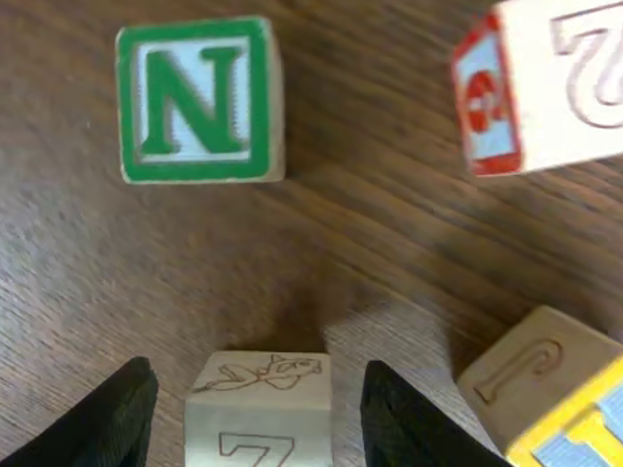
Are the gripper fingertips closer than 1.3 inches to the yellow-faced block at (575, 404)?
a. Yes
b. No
b. No
